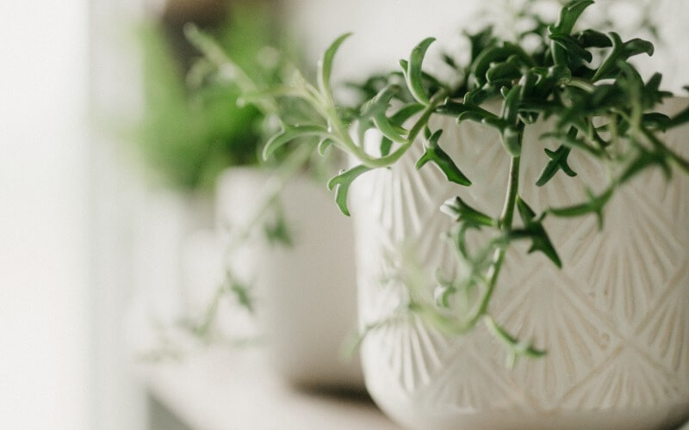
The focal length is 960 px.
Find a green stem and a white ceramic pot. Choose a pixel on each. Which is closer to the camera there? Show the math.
Green stem: at (500, 249), depth ~ 27.7 cm
White ceramic pot: at (298, 279), depth ~ 46.9 cm
Depths: 27.7 < 46.9
Closer to the camera: green stem
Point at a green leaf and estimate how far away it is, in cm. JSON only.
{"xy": [535, 233], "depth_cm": 26.9}
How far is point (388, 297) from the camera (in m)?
0.35
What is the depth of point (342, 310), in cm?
47.0
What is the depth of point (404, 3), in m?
0.62
